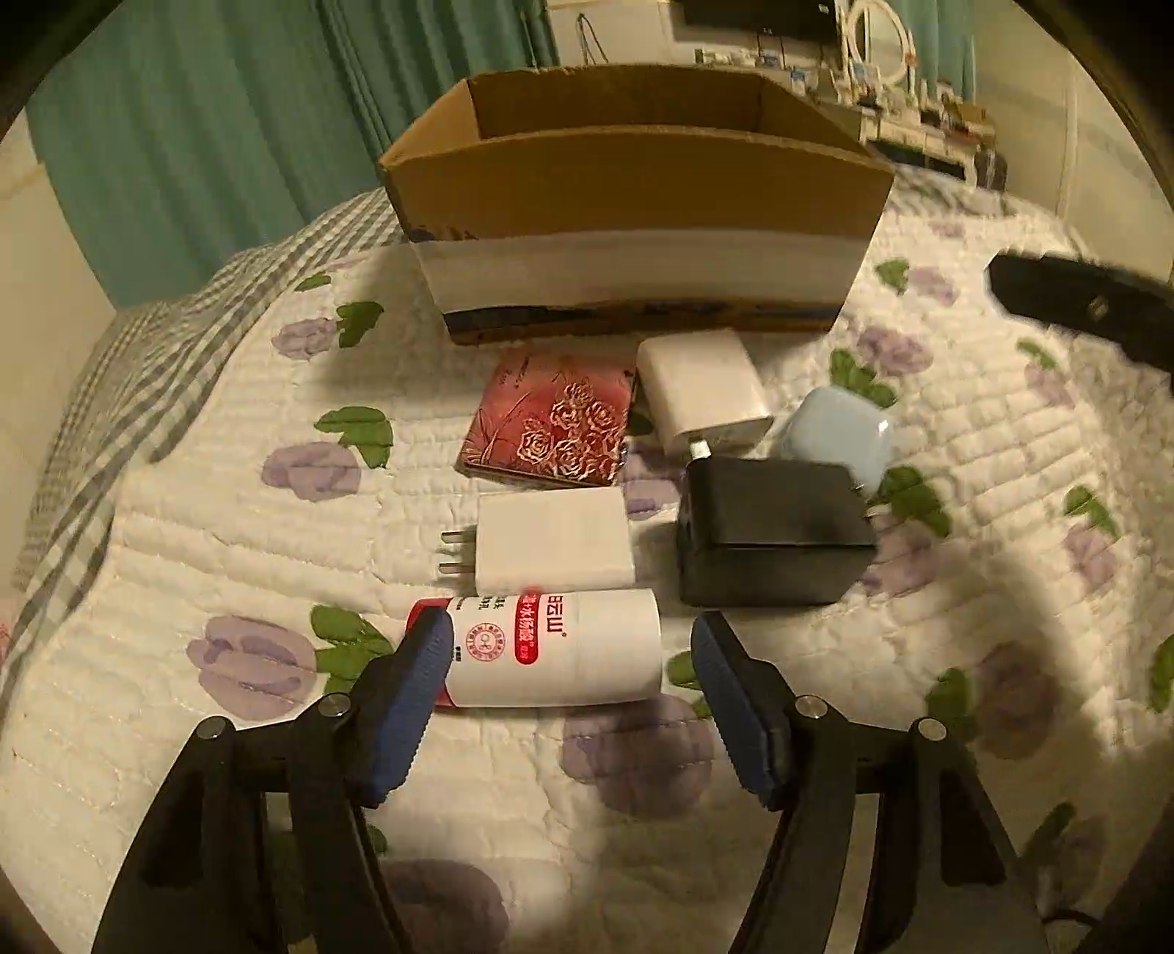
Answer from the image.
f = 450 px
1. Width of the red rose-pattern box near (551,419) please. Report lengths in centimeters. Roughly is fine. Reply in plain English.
For the red rose-pattern box near (551,419), the width is 7 centimeters.
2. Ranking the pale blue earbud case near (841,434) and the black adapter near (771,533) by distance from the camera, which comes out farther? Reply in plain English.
Out of the pale blue earbud case near (841,434) and the black adapter near (771,533), the one further from the camera is the pale blue earbud case.
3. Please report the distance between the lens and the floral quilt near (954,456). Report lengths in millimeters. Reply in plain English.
In camera coordinates, the floral quilt near (954,456) has a depth of 157 millimeters.
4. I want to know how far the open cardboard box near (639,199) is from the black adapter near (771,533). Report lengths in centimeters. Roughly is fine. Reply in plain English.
The actual distance between the open cardboard box near (639,199) and the black adapter near (771,533) is close to 13 centimeters.
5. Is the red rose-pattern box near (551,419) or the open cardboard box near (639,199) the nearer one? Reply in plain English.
From the camera's viewpoint, the closer of the red rose-pattern box near (551,419) and the open cardboard box near (639,199) is the open cardboard box.
